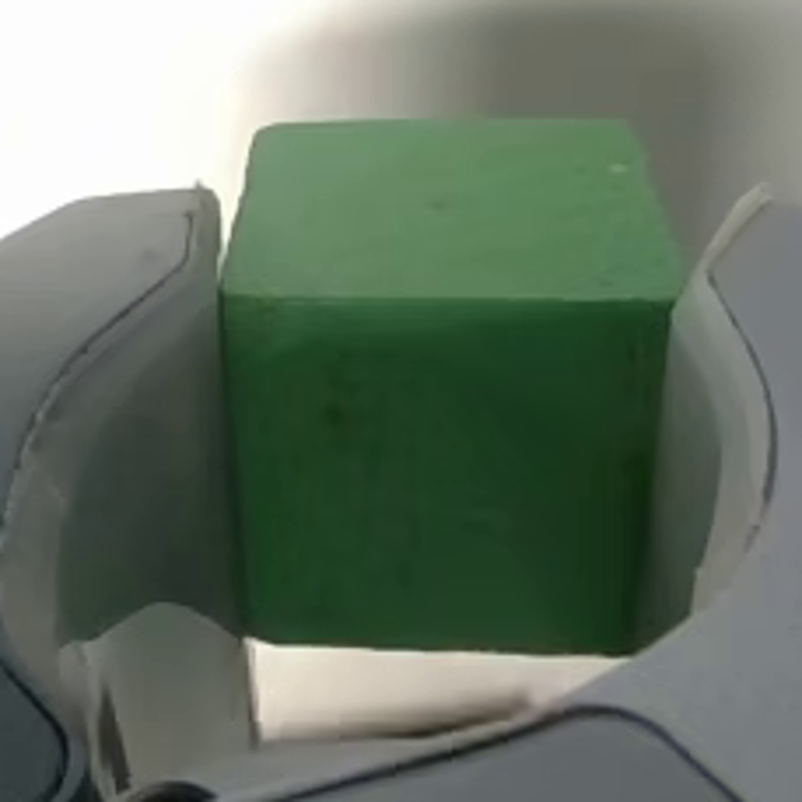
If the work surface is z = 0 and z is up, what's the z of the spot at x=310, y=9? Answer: 0.0cm.
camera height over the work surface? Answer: 21.2cm.
